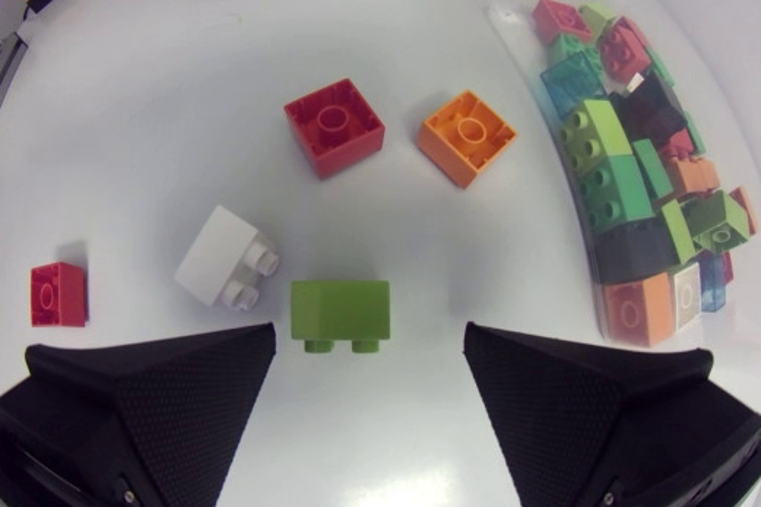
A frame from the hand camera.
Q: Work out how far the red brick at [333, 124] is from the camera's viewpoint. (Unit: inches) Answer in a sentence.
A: The range from the camera to the red brick at [333, 124] is 5 in.
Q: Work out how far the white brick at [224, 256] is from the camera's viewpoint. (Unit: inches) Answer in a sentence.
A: The range from the camera to the white brick at [224, 256] is 4 in.
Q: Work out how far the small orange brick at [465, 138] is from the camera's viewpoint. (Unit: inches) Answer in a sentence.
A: The range from the camera to the small orange brick at [465, 138] is 5 in.
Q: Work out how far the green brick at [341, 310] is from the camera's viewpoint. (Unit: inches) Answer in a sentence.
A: The range from the camera to the green brick at [341, 310] is 4 in.
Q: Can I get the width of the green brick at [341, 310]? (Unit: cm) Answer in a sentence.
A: The width of the green brick at [341, 310] is 2 cm.
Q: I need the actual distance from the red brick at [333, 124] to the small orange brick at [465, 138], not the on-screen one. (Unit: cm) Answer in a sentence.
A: The small orange brick at [465, 138] lies at a distance from the red brick at [333, 124] of about 6 cm.
